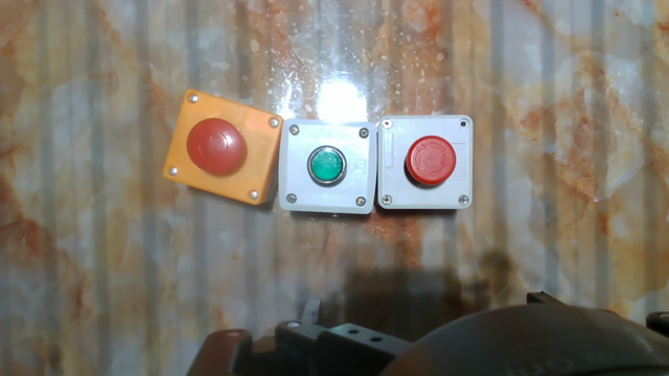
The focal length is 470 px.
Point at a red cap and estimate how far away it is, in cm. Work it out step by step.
Position in the image: (214, 144)
Endpoints: (194, 125), (235, 166)
Size in pixels = √((235 - 194)² + (166 - 125)²) = 58 px
Actual size ≈ 4.1 cm
Depth = focal length · actual size / size in pixels = 470 · 4.1 / 58 = 33.2 cm
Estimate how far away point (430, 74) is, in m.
0.427
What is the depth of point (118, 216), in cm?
43.1
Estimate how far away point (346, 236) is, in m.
0.431
